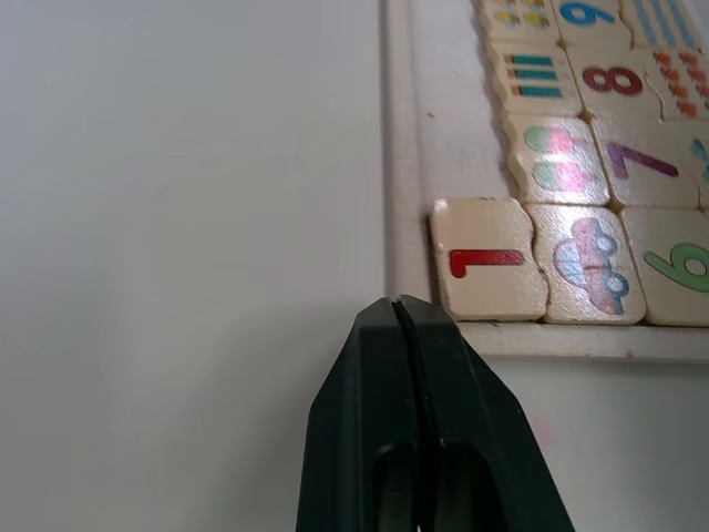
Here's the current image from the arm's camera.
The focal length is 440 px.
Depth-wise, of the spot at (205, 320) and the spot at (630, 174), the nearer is the spot at (205, 320).
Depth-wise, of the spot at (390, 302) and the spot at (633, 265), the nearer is the spot at (390, 302).
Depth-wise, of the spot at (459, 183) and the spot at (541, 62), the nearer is the spot at (459, 183).
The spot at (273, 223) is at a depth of 12.4cm.
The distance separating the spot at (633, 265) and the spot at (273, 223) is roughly 10.1cm.
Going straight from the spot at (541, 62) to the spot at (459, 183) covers 6.4cm.
